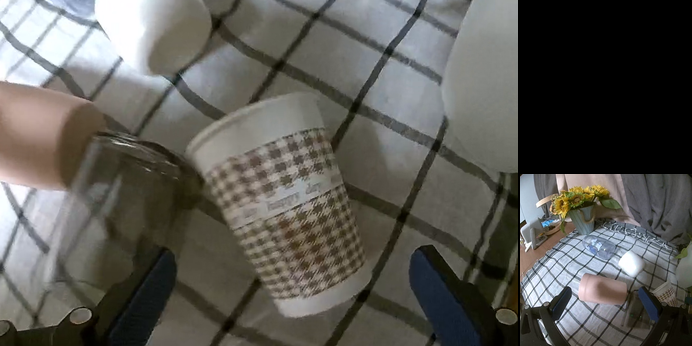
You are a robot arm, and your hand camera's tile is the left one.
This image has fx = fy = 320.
(1) How wide is the checked paper cup at [286, 205], for grasping purposes (inches)?
Solution: 2 inches.
